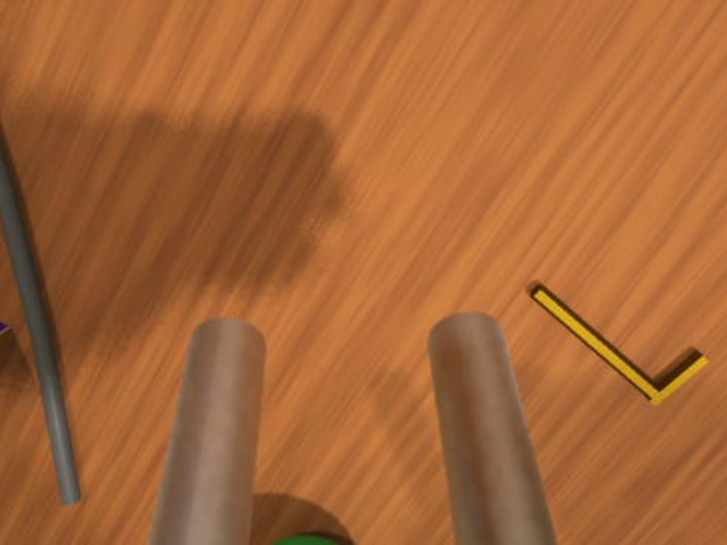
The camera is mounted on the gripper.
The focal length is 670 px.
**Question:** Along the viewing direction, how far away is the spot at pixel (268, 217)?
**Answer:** 20.3 centimetres

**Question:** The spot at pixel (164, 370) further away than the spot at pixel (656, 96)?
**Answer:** yes

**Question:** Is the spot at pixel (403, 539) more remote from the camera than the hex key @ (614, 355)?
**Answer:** yes

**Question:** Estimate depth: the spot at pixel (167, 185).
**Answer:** 20.2 centimetres

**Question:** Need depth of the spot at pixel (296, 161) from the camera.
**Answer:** 19.7 centimetres

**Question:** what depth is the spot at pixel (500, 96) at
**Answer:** 18.7 centimetres

